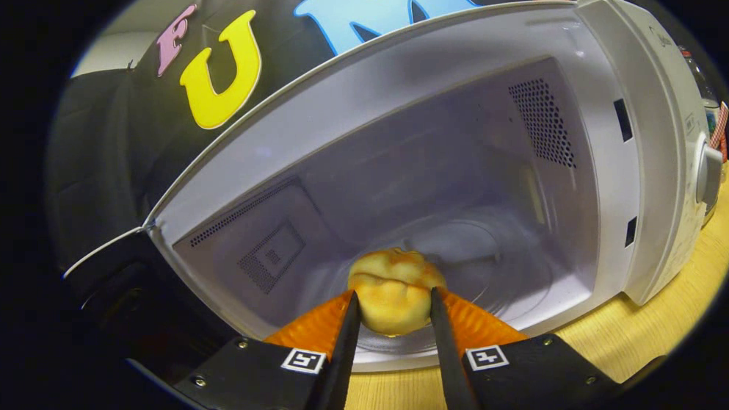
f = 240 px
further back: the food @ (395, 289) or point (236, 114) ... point (236, 114)
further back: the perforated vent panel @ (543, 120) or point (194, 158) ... point (194, 158)
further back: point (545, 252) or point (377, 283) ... point (545, 252)
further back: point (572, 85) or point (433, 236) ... point (433, 236)
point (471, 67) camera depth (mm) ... 66
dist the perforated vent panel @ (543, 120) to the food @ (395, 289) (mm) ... 142
